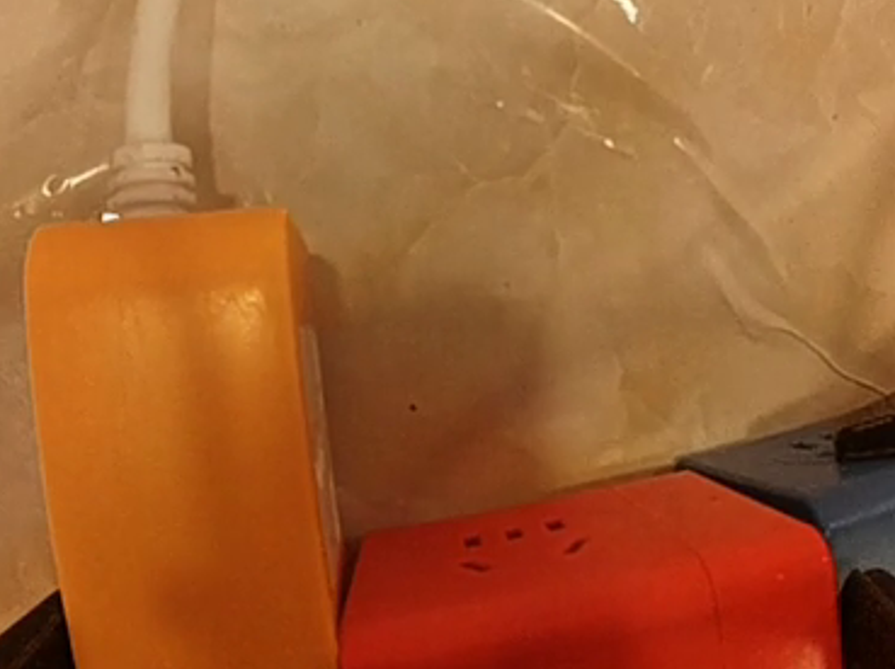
Taking error as where the robot ended minus where it should be, in image x increasing rightward: if it should be at the orange block @ (170, 340) but ended at the red block @ (629, 638), is the error negative or positive?
positive

Camera's view: is rightward or leftward the way to push the red block @ (629, 638) so it ends up touching the orange block @ (170, 340)?
leftward

